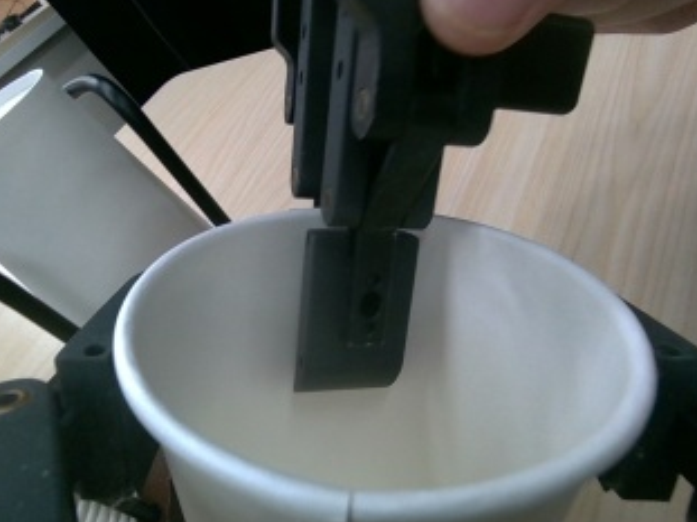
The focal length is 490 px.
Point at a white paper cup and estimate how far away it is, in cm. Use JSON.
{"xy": [25, 173], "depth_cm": 14.5}
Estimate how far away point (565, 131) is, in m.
0.24
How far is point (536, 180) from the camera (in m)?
0.22
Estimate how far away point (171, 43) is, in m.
1.38
